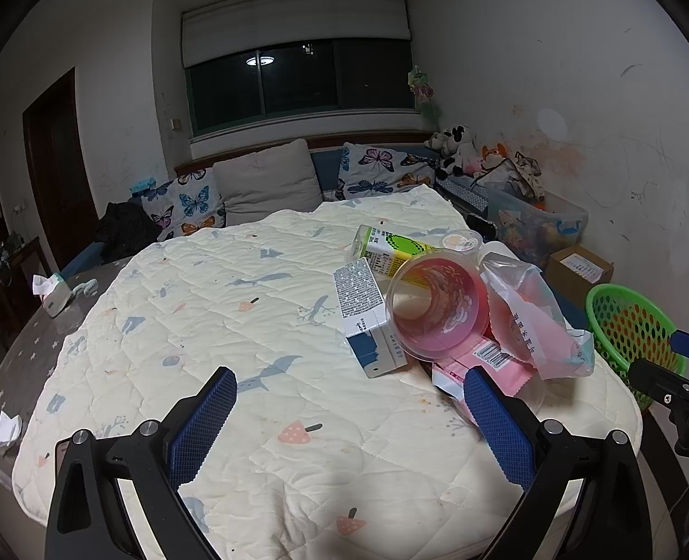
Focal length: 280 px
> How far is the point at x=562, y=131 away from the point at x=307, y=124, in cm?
Approx. 192.9 centimeters
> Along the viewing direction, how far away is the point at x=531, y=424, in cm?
Approx. 6.2 centimeters
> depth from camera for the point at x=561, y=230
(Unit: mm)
Approx. 814 millimeters
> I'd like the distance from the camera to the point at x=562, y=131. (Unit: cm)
Approx. 82.2 centimeters
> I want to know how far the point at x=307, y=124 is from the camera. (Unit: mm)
Approx. 2121 millimeters
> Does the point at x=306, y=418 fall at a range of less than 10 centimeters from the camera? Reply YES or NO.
NO
